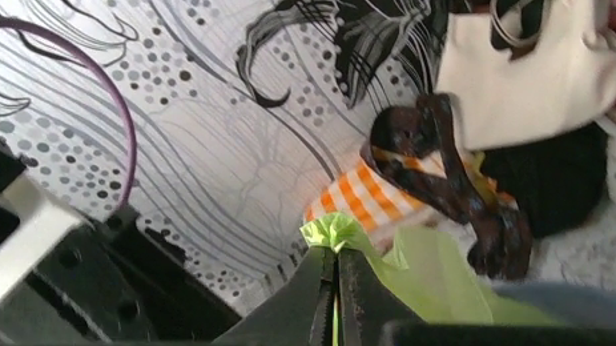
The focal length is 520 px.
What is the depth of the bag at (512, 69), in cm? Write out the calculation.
Physical size: about 23.2 cm
Edge pixels: (451, 96), (607, 28)
Size in the image = sqrt((607 - 451)^2 + (96 - 28)^2) = 170 px
Depth = focal length * physical size / size in the image = 520 * 23.2 / 170 = 71.0 cm
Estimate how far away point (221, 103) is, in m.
0.75
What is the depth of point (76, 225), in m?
0.20
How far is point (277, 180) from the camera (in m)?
0.86
